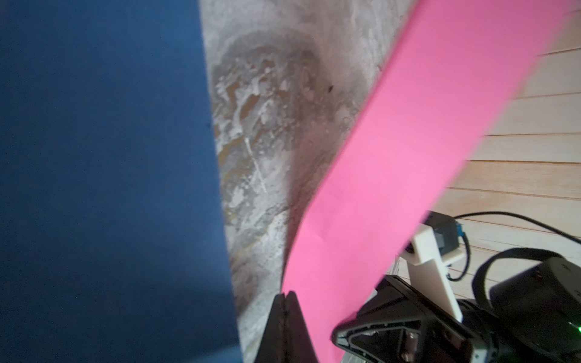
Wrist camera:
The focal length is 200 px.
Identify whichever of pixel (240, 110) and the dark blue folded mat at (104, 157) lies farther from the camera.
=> pixel (240, 110)
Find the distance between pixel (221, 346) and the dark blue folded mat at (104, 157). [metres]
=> 0.081
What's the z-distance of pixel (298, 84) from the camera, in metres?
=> 0.107
